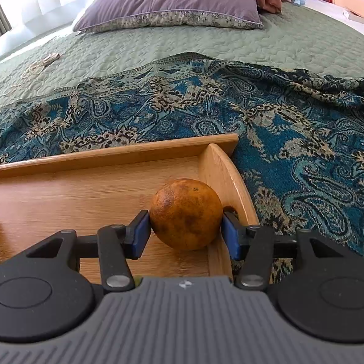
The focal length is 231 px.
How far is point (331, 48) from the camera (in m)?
0.428
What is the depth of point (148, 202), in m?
0.200
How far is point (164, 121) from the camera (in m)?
0.284
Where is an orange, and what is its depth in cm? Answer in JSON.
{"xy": [186, 213], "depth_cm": 12.0}
